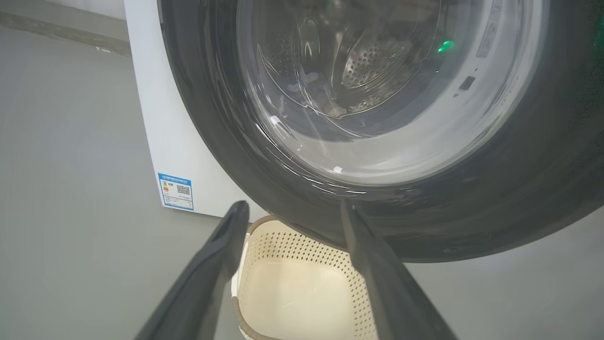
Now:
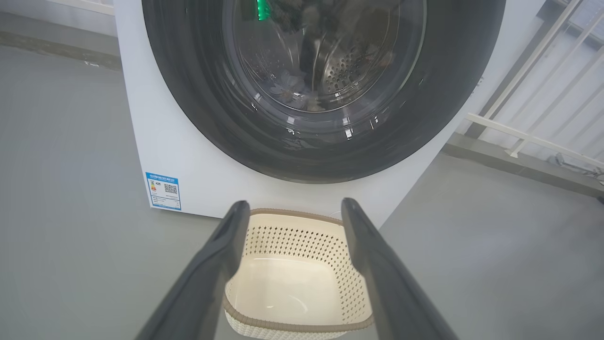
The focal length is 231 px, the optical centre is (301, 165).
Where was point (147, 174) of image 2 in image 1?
[159, 174]
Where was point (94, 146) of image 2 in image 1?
[105, 138]
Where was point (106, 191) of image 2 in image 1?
[117, 186]
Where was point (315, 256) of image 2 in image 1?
[328, 262]
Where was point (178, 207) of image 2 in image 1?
[191, 207]
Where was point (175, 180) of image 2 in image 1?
[188, 182]
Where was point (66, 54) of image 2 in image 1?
[77, 40]
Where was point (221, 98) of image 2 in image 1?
[232, 99]
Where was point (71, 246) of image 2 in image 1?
[83, 245]
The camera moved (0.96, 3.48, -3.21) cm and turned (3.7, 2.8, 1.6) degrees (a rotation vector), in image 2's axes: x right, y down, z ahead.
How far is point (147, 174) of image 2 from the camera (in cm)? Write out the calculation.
In image 1: (159, 174)
Lens distortion: small
With the camera's turn undone = (159, 174) rotated by (-3.7, -2.8, -1.6) degrees = (143, 194)
Parallax in y = 194 - 174 = 20 px
Pixels from centre = 194 - 165 = 29 px
Depth = (focal length * move down - pixels from centre * move ahead) / parallax = (231 * 3.48 - 29 * (-3.21)) / 20 = (803.88 - (-93.09)) / 20 = 896.97 / 20 = 44.8 cm
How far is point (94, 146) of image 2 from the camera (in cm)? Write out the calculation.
In image 1: (105, 138)
Lens distortion: too large to triangulate
Estimated depth ≈ 63.1 cm
